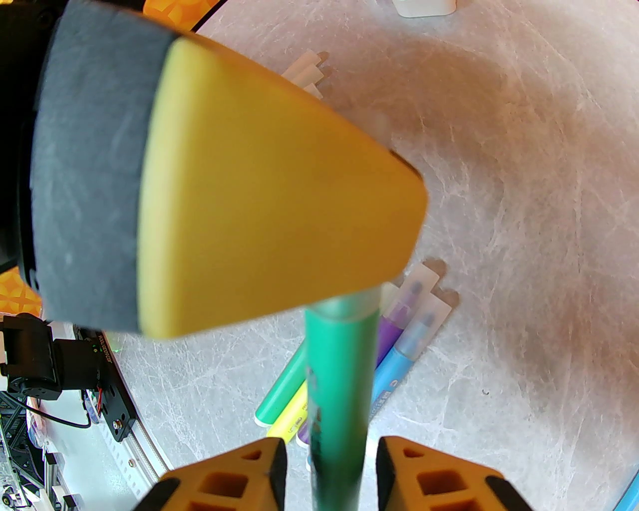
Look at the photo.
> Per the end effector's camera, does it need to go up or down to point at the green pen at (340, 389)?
up
